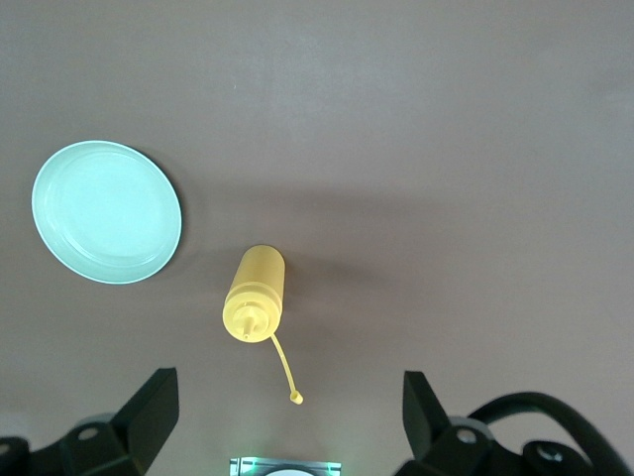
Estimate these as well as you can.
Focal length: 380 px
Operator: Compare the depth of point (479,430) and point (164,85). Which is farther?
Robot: Point (164,85)
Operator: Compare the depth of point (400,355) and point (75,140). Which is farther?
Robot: Point (400,355)
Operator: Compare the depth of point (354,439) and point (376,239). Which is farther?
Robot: Point (354,439)
